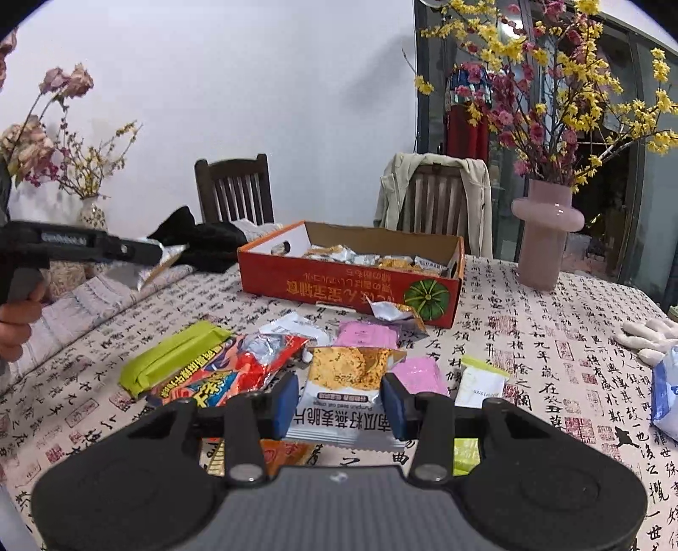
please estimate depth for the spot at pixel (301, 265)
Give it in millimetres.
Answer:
approximately 424 millimetres
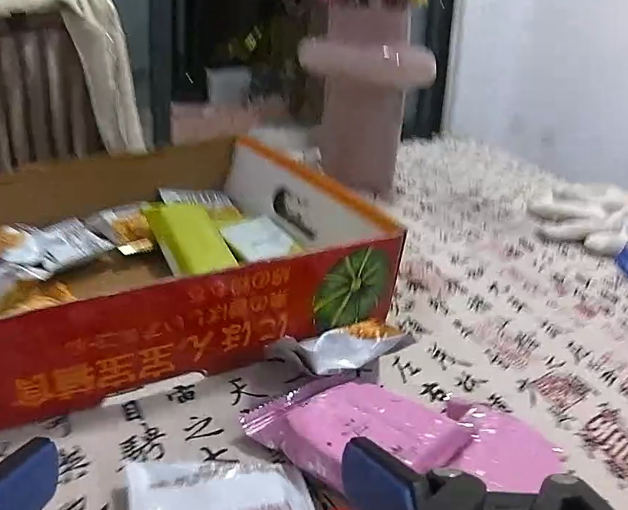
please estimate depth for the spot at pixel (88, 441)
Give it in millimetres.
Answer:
approximately 233 millimetres
